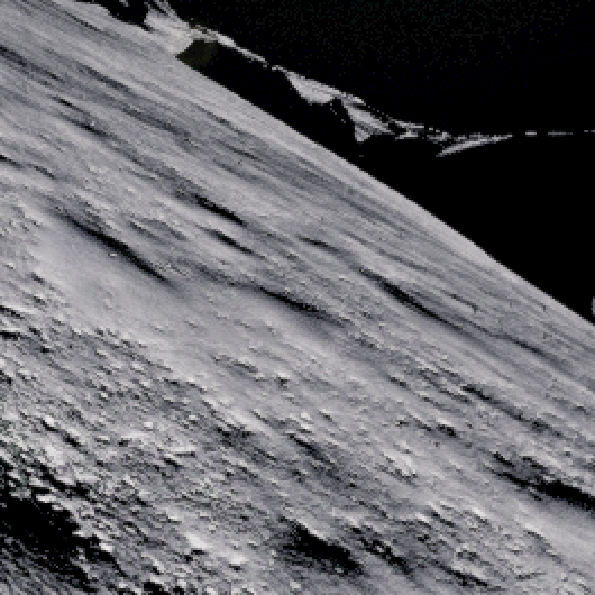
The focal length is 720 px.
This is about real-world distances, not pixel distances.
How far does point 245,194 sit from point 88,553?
7.46m

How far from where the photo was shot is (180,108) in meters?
15.3

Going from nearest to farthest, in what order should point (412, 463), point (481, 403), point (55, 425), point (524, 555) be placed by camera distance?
1. point (55, 425)
2. point (524, 555)
3. point (412, 463)
4. point (481, 403)

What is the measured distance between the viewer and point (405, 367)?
620 cm

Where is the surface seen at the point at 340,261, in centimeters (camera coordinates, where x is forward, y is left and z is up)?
(860, -44, 46)

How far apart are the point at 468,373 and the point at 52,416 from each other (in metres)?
4.61

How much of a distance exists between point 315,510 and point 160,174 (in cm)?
549

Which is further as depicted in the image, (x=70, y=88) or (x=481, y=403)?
(x=70, y=88)

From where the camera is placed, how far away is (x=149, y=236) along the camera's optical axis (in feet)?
19.3

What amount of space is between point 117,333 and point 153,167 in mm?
4777

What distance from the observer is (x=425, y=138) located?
35548 millimetres

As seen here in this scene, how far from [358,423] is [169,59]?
24.9 metres

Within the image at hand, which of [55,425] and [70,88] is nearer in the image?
[55,425]

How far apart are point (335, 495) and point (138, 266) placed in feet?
7.08

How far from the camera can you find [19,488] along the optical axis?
2.54 m

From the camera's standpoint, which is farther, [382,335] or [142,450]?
[382,335]

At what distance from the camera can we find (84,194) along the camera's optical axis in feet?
19.8

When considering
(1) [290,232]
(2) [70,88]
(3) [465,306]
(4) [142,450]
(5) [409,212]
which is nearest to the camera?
(4) [142,450]

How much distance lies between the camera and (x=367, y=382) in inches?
214

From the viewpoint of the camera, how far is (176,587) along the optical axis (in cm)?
261

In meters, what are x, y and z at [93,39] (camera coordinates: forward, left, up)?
(20.62, 6.23, 7.93)

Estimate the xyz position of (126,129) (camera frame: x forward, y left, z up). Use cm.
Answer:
(985, 241, 238)

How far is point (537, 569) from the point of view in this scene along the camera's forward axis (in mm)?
4271
